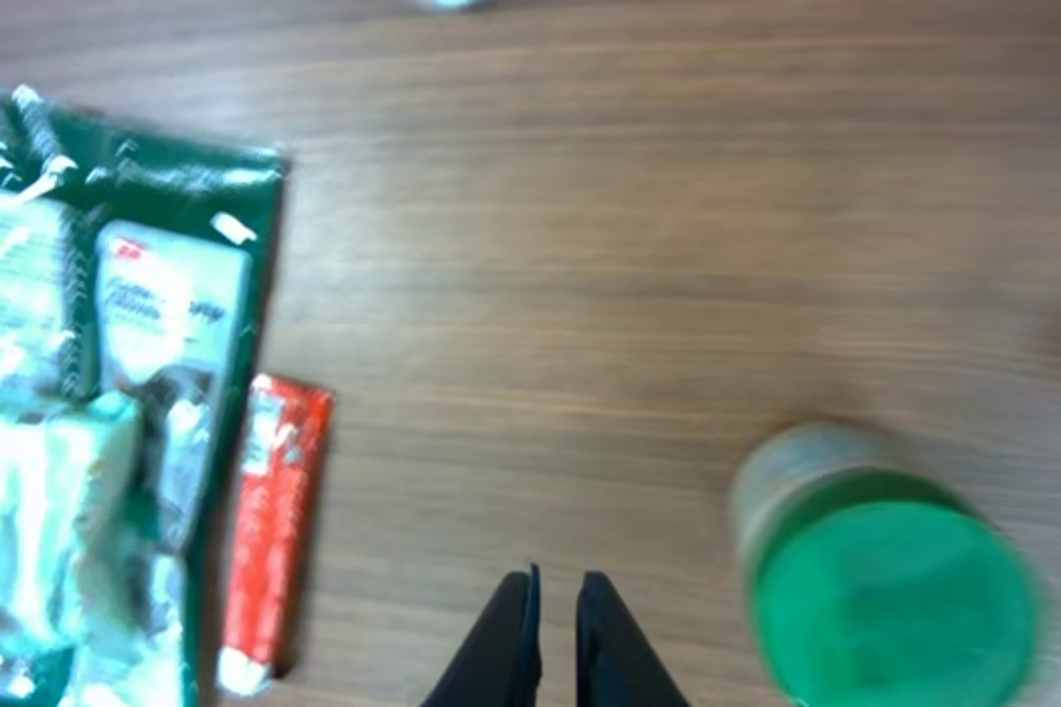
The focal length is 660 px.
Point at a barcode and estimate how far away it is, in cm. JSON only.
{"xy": [264, 404], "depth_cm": 26.7}
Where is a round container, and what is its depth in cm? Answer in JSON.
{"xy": [889, 580], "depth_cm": 13.4}
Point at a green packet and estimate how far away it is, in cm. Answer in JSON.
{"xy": [124, 213], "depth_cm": 26.1}
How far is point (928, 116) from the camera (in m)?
0.21
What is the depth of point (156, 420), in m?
0.27
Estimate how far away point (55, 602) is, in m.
0.26
